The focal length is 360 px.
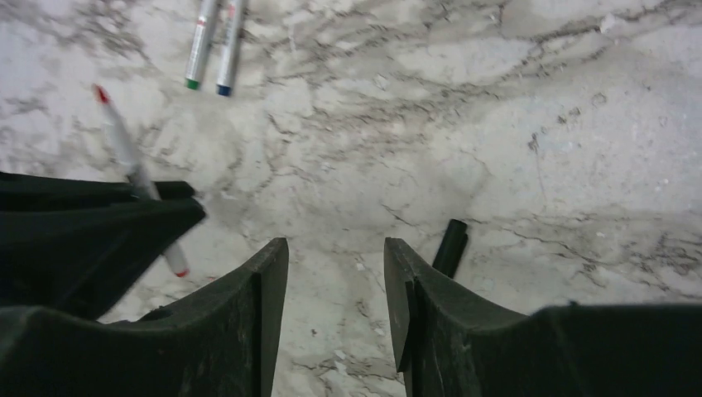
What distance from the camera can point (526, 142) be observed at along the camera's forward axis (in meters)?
0.195

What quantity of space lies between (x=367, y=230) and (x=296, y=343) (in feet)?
0.356

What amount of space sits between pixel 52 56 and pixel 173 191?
0.363 metres

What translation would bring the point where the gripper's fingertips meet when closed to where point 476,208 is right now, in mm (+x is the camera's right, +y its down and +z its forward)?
(78, -14, 60)

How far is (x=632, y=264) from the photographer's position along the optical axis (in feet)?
0.580

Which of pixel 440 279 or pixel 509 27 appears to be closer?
pixel 440 279

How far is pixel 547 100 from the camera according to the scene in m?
0.189

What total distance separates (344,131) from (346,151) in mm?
14

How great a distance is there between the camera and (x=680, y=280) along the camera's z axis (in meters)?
0.169

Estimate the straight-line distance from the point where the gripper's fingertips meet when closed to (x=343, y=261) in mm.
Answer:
105

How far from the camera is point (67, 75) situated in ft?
1.292

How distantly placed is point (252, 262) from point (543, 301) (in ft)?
0.539

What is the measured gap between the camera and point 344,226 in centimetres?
24.8

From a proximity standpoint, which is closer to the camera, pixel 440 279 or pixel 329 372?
pixel 440 279

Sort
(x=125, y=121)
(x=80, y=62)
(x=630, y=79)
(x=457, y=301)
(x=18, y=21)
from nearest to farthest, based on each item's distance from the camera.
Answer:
(x=457, y=301), (x=630, y=79), (x=125, y=121), (x=80, y=62), (x=18, y=21)

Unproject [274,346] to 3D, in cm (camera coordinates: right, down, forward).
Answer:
(-2.7, 4.9, 12.2)

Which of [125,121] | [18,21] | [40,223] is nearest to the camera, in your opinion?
[40,223]

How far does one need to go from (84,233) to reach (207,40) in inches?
7.82

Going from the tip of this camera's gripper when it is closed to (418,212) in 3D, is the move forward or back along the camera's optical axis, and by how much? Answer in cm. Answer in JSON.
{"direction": "forward", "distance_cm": 7.5}

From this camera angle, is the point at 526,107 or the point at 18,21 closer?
the point at 526,107

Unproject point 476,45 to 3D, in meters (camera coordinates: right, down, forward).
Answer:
(0.070, -0.089, 0.204)

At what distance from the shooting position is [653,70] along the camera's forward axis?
0.169 m

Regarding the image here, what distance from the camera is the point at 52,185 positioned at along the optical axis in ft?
0.542

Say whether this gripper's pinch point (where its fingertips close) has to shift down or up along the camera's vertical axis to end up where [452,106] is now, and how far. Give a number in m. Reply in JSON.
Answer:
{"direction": "up", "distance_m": 0.074}

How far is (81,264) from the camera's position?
165 mm

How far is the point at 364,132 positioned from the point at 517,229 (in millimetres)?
111

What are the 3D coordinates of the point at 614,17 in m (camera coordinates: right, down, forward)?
(0.129, -0.090, 0.175)
